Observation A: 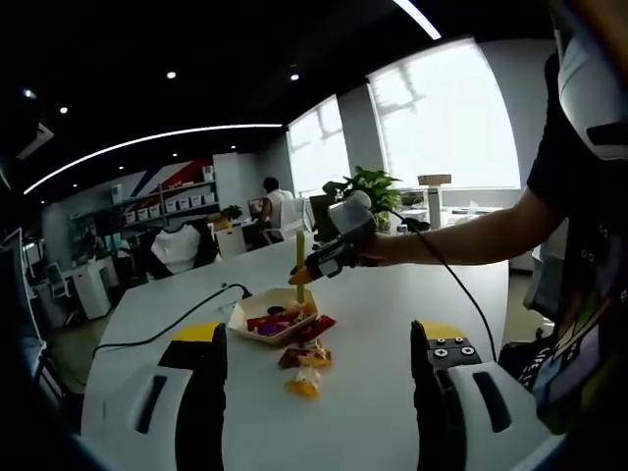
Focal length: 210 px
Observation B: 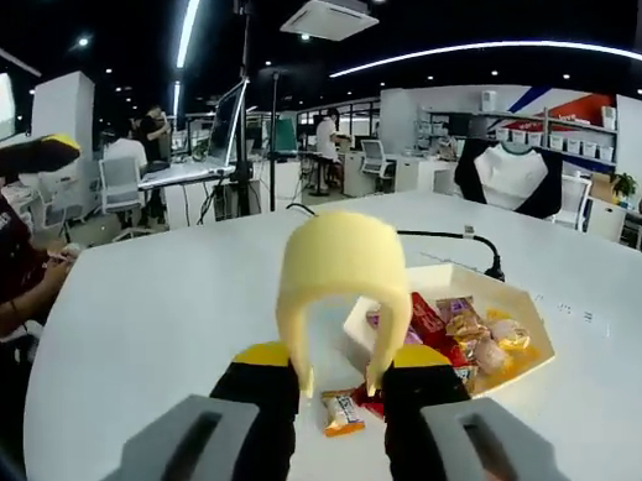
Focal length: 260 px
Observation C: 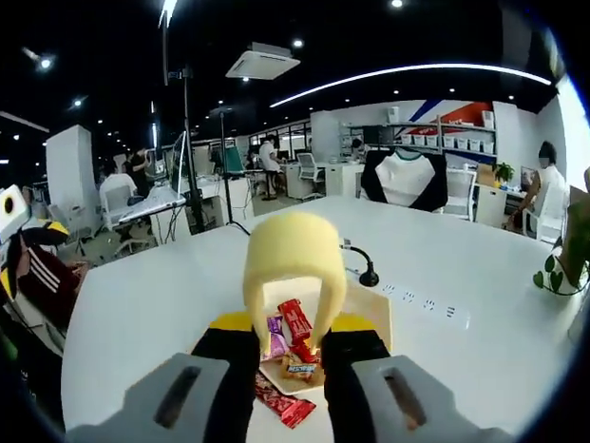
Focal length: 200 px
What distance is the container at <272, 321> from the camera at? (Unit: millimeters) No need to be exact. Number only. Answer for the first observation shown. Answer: 398
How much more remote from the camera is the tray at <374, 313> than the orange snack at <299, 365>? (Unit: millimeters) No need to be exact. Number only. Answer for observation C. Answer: 72
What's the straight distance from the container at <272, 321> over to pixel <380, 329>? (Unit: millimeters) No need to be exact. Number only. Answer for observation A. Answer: 220
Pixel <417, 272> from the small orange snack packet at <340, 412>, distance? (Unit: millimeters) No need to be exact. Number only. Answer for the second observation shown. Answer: 201
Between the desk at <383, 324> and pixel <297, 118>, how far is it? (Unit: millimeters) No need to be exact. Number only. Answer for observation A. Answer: 4035
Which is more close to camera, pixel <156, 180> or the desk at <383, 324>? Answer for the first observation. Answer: desk at <383, 324>
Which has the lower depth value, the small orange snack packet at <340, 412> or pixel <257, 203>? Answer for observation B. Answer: small orange snack packet at <340, 412>
